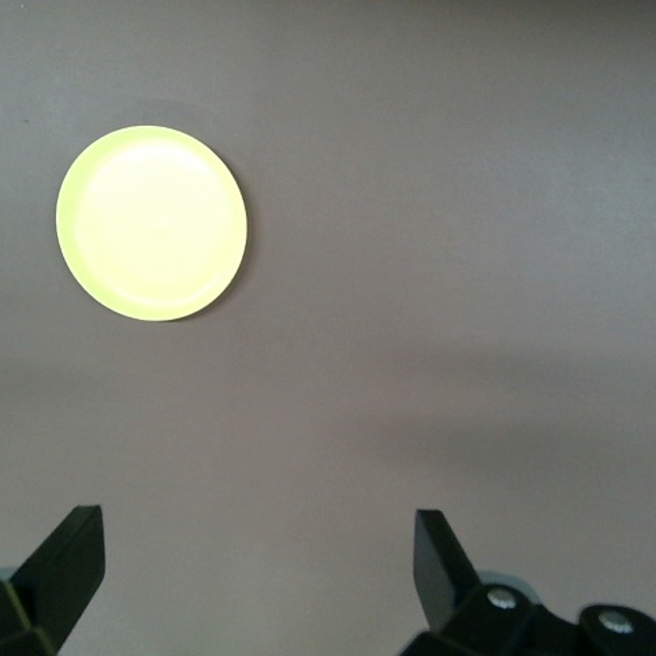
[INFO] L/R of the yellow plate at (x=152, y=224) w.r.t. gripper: Left.
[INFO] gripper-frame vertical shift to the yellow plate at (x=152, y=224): 4.8 in up.
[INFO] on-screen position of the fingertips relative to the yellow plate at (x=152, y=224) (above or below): Below.
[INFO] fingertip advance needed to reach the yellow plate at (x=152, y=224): 14.8 in.
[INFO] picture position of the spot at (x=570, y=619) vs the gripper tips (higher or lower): Lower.
